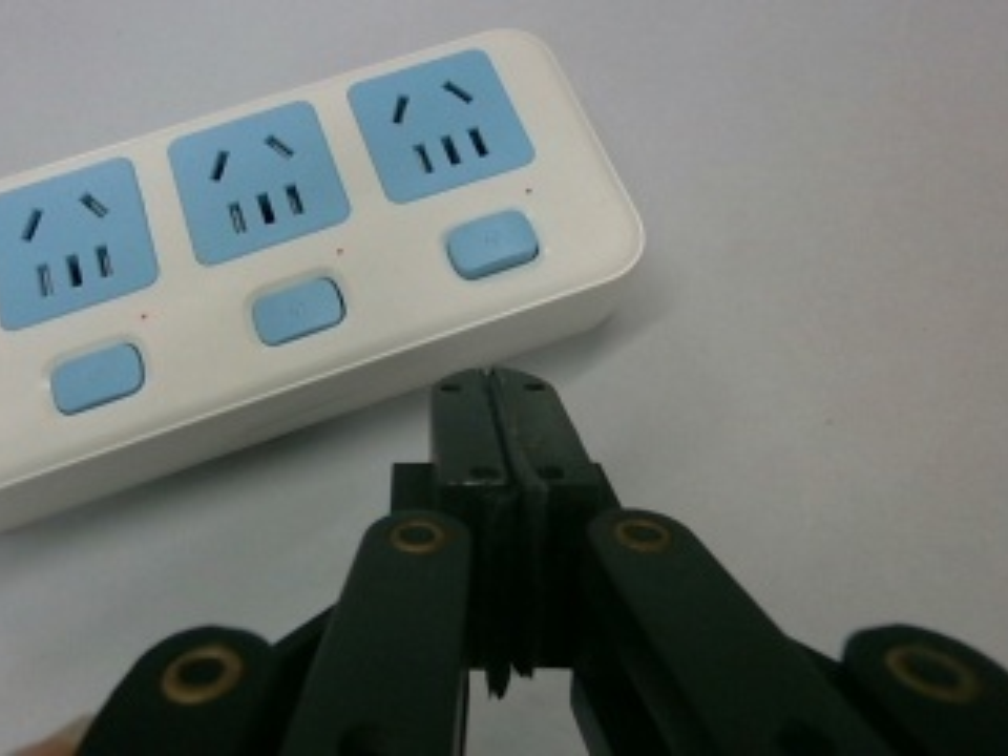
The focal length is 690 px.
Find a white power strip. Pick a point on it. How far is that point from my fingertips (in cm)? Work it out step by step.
Where the fingertips would meet: pixel (490, 423), depth: about 11.4 cm
White power strip: pixel (228, 275), depth: about 14.2 cm
Forward = object depth - fingertip depth = 14.2 - 11.4 = 2.8 cm
Right of the fingertips: about -5.2 cm
Down from the fingertips: about -2.9 cm
Straight-line distance = sqrt(forward^2 + right^2 + down^2) = sqrt(2.8^2 + (-5.2)^2 + (-2.9)^2) = 6.6 cm
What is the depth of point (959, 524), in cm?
15.1
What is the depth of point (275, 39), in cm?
20.0
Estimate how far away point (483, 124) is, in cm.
15.3
